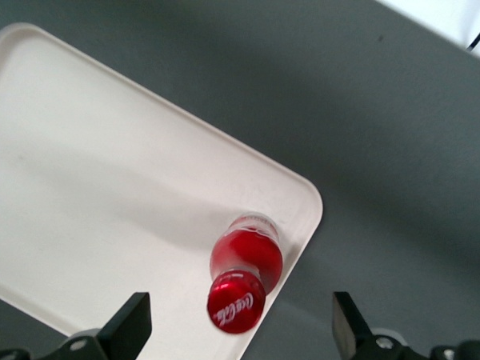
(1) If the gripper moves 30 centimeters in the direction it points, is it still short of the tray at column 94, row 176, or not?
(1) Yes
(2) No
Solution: (2) No
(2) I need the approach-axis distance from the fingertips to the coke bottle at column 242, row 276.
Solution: 7 millimeters
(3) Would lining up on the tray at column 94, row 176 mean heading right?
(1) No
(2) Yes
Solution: (1) No
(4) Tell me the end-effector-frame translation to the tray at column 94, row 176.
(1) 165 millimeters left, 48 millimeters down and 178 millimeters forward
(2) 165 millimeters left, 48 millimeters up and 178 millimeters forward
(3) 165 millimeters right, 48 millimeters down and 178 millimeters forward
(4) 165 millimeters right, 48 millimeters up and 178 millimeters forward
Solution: (2) 165 millimeters left, 48 millimeters up and 178 millimeters forward
